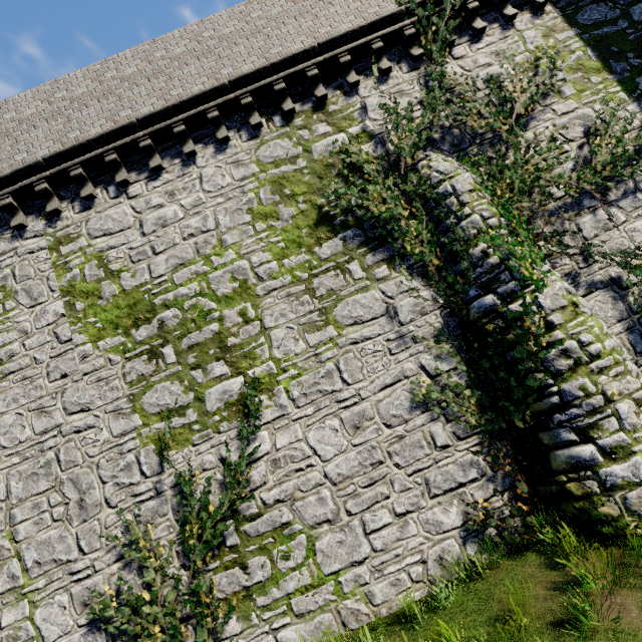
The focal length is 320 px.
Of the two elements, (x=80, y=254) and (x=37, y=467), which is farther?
(x=80, y=254)

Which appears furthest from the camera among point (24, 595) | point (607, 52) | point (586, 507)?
point (607, 52)

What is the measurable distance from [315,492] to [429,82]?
36.4ft

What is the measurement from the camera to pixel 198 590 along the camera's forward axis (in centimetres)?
650

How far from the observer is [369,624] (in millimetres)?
6375

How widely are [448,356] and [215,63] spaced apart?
398 inches

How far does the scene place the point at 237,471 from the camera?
273 inches

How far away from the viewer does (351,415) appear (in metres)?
7.27

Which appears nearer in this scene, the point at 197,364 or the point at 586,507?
the point at 586,507

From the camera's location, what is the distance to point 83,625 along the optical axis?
6.68 metres

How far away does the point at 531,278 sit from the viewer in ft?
22.0

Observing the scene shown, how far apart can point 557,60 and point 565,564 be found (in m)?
12.2

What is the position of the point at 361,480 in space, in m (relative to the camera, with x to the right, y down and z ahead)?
(0.88, 3.47, 6.97)

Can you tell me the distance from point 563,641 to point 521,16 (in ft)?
47.4

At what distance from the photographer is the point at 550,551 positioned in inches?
226

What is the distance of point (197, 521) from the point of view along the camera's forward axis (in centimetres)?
680

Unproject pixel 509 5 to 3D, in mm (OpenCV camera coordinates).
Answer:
(5461, -9160, 9320)

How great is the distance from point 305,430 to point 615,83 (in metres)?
12.3

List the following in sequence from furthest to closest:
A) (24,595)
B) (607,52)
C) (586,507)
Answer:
(607,52), (24,595), (586,507)

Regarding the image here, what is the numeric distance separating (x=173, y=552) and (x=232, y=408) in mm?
3172

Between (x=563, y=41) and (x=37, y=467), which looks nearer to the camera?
(x=37, y=467)

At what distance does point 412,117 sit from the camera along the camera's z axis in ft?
27.2

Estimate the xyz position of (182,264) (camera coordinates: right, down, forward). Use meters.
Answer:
(-3.59, -1.46, 8.29)
